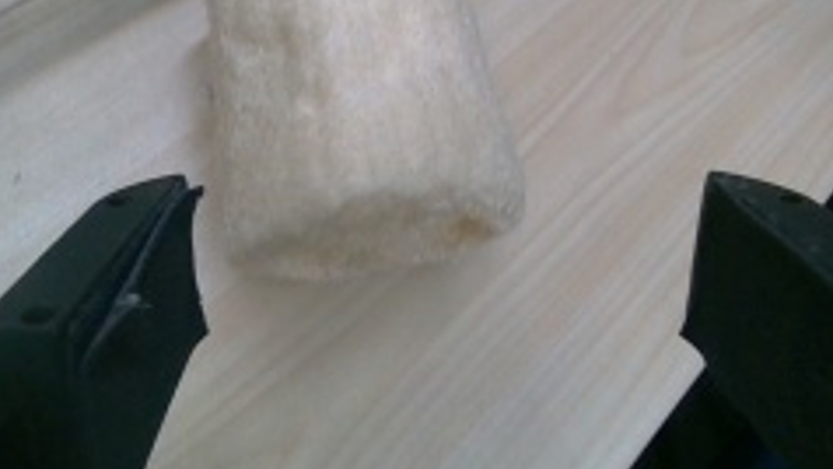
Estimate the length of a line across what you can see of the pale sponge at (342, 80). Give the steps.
Actual size ≈ 5.8 cm
Opposite edges: (215, 106), (479, 53)
Size in pixels = √((479 − 215)² + (106 − 53)²) = 269 px
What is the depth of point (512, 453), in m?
0.20
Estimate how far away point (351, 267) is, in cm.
18.6
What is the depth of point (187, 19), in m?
0.21
